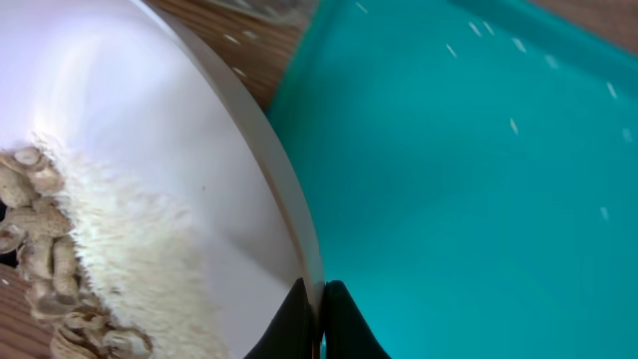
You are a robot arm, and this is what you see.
the point at (533, 281) depth (cm) = 24.5
the point at (428, 199) depth (cm) = 24.1
the point at (387, 175) depth (cm) = 24.0
the point at (557, 117) depth (cm) = 22.5
